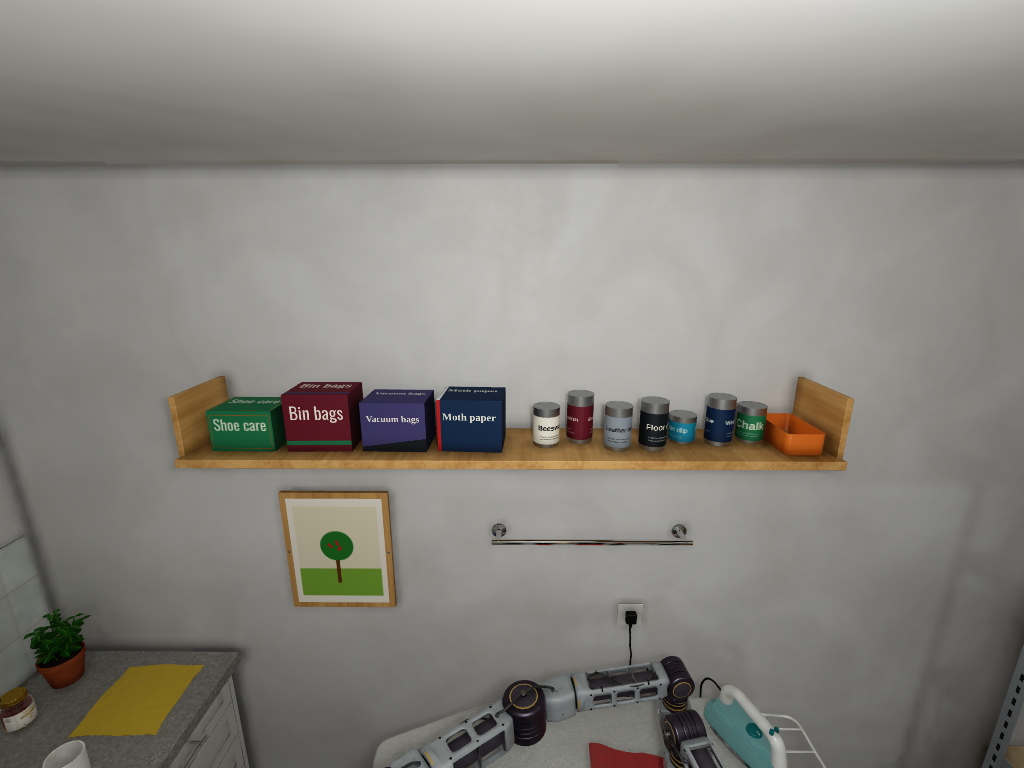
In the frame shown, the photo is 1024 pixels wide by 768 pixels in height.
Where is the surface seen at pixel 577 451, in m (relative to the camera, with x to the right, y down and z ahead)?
(0.173, 0.178, 1.266)

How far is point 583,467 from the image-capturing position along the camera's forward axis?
1.21 m

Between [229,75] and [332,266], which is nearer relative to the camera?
[229,75]

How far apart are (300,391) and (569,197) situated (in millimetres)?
873

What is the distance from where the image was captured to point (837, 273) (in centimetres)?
131.4

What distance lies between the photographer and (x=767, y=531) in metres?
1.52

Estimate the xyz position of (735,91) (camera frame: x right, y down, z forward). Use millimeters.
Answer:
(322, -422, 692)

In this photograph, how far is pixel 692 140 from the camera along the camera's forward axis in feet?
3.25

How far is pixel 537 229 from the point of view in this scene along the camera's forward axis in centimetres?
129.0

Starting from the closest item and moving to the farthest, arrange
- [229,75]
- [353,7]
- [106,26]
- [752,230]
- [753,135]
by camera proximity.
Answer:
[353,7] → [106,26] → [229,75] → [753,135] → [752,230]

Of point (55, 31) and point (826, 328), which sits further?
point (826, 328)

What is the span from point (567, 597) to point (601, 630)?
178 millimetres

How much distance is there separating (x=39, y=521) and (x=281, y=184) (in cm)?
135.3

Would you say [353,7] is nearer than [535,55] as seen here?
Yes

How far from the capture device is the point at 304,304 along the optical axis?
134.8 centimetres

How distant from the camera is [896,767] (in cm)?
177.9

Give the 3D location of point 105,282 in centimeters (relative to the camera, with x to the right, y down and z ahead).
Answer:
(-113.3, -28.3, 133.7)

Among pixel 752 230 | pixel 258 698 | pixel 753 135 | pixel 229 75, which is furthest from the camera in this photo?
pixel 258 698

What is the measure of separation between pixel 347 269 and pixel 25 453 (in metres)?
1.18

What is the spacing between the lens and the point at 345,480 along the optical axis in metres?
1.49

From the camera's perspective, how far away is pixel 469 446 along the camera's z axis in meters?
1.26

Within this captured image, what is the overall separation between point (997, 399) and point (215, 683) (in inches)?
99.63

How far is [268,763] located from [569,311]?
2.00 meters
